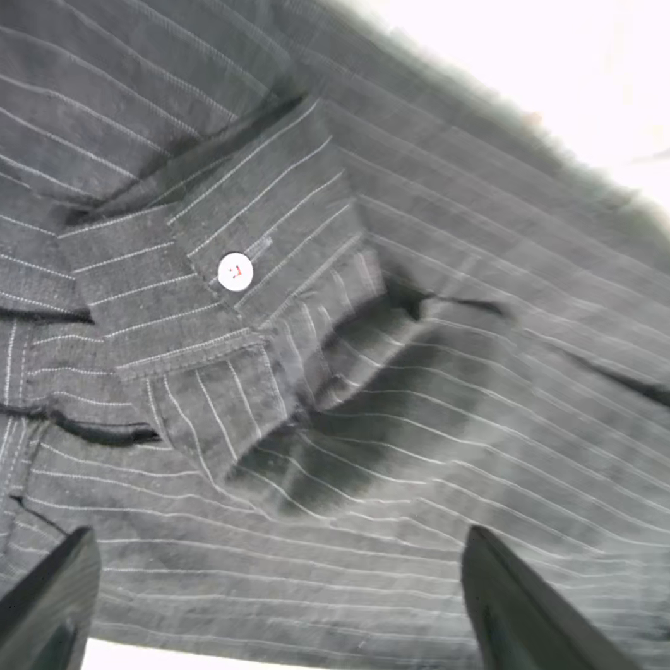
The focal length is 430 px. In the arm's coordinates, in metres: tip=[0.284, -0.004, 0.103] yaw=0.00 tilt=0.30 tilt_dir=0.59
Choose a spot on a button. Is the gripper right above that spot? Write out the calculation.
Button: at (236, 266)
Going straight down, the gripper lands at: (225, 368)
Offset right in the picture ≈ 0.006 m
Offset up in the picture ≈ 0.039 m
Picture right, in the arm's axes = (cos(yaw), sin(yaw)) = (cos(0.00), sin(0.00)) = (1.000, 0.000)
Picture up, in the arm's axes = (-sin(yaw), cos(yaw)) = (0.000, 1.000)
Move = offset right × picture right + offset up × picture up = 0.006 × (1.000, 0.000) + 0.039 × (0.000, 1.000) = (0.006, 0.039) m
Target = tip + move = (0.284, -0.004) + (0.006, 0.039) = (0.290, 0.035) m
Distance to move = √(0.006² + 0.039²) = 0.039 m
Lined up (within 0.02 m)? 0.039 ≥ 0.02, so no
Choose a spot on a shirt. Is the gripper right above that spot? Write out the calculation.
Shirt: at (59, 106)
Going straight down, the gripper lands at: (225, 368)
Offset right in the picture ≈ -0.050 m
Offset up in the picture ≈ 0.092 m
Picture right, in the arm's axes = (cos(yaw), sin(yaw)) = (cos(0.00), sin(0.00)) = (1.000, 0.000)
Picture up, in the arm's axes = (-sin(yaw), cos(yaw)) = (0.000, 1.000)
Move = offset right × picture right + offset up × picture up = -0.050 × (1.000, 0.000) + 0.092 × (0.000, 1.000) = (-0.050, 0.092) m
Target = tip + move = (0.284, -0.004) + (-0.050, 0.092) = (0.234, 0.088) m
Distance to move = √((-0.050)² + 0.092²) = 0.105 m
Lined up (within 0.02 m)? 0.105 ≥ 0.02, so no
